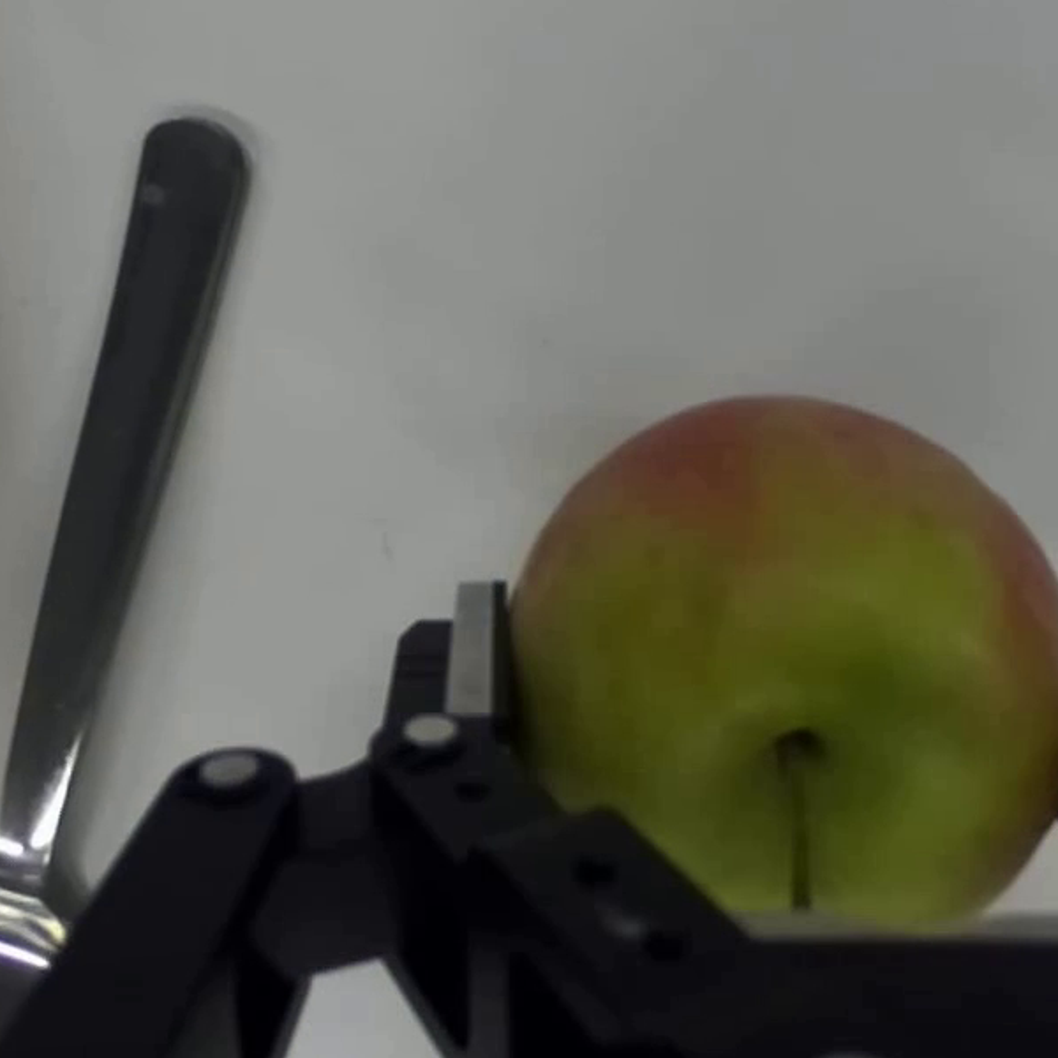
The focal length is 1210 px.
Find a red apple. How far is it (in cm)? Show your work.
Position in the image: (797, 607)
Opposite edges: (563, 502), (1051, 819)
Size in pixels = sqrt((1051 - 563)^2 + (819 - 502)^2) = 582 px
Real size: about 6.7 cm
Depth = focal length * real size / size in pixels = 1210 * 6.7 / 582 = 13.9 cm
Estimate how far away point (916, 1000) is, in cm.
8.2
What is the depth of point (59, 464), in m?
0.186
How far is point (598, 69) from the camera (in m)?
0.166
